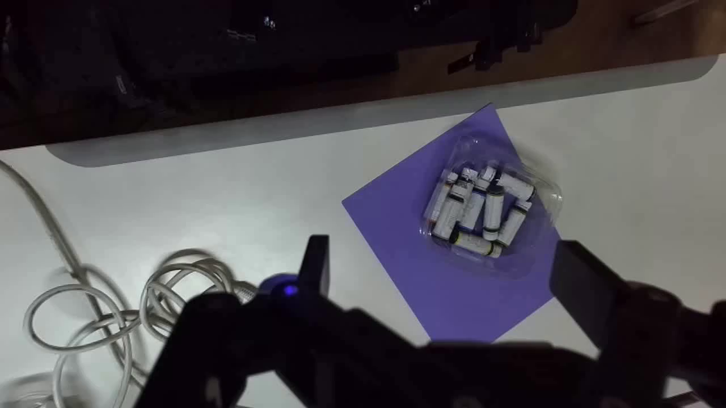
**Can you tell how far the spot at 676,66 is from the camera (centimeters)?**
Roughly 65.9 centimeters from the viewpoint.

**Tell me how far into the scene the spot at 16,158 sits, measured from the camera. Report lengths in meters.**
The camera is 0.490 meters from the spot at 16,158.

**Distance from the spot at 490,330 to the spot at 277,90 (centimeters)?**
It comes to 92.3 centimeters.

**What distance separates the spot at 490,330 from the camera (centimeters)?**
Estimated at 67.0 centimeters.

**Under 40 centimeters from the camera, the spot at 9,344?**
nope

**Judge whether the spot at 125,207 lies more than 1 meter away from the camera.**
nope

